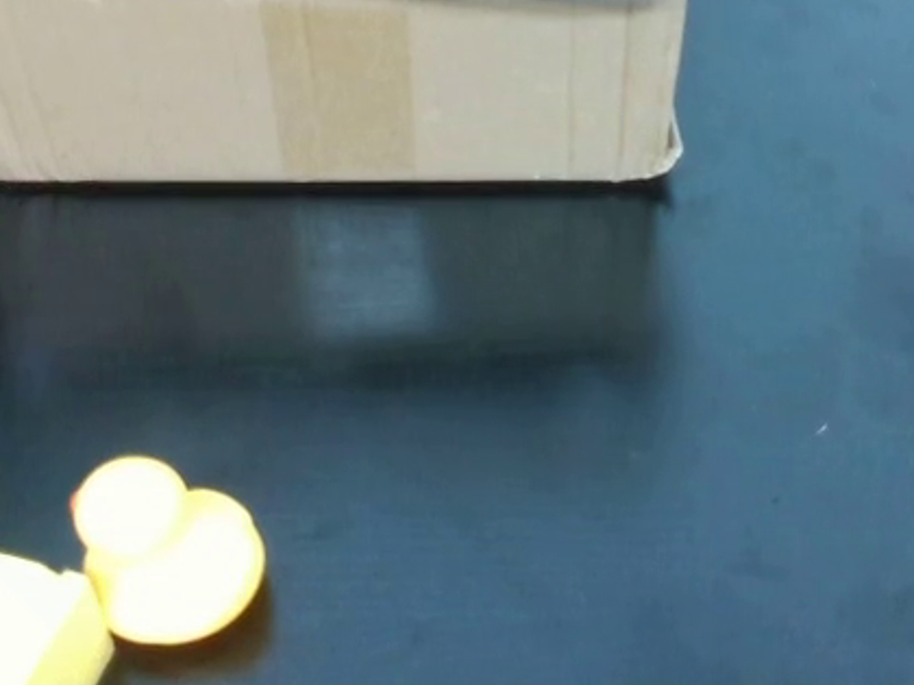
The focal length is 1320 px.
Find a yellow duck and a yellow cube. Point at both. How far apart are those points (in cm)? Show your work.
Yellow duck: at (173, 551), depth ≈ 36.1 cm
Yellow cube: at (5, 653), depth ≈ 33.3 cm
Gap across the image ≈ 3.8 cm
Depth gap = 36.1 - 33.3 = 2.8 cm
Total distance = sqrt(gap across the image^2 + depth gap^2) = sqrt(3.8^2 + 2.8^2) = 4.7 cm
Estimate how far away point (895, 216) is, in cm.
51.5
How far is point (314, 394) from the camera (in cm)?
44.1
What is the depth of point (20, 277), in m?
0.475
